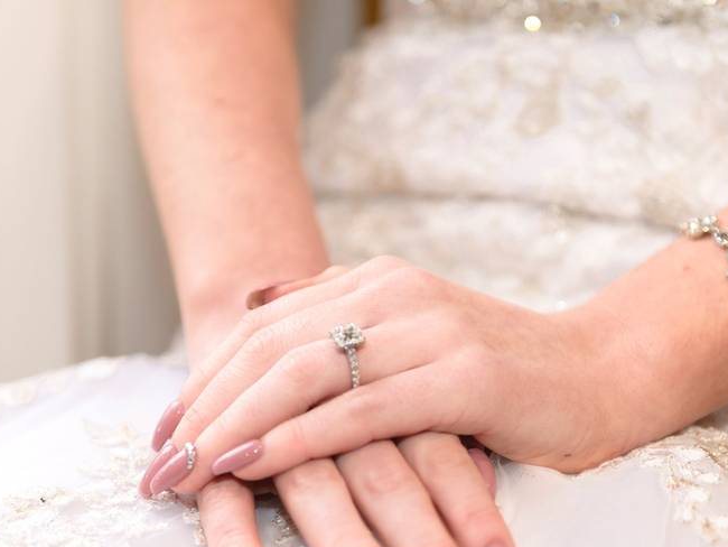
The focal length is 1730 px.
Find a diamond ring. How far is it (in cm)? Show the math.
Position in the image: (350, 346)
Endpoints: (344, 324), (357, 386)
Apparent size = √((357 − 344)² + (386 − 324)²) = 63 px
Real size ≈ 2.0 cm
Depth = focal length × real size / apparent size = 1730 × 2.0 / 63 = 54.9 cm
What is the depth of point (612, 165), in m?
0.705
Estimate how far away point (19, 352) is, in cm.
80.1
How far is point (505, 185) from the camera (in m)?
0.730
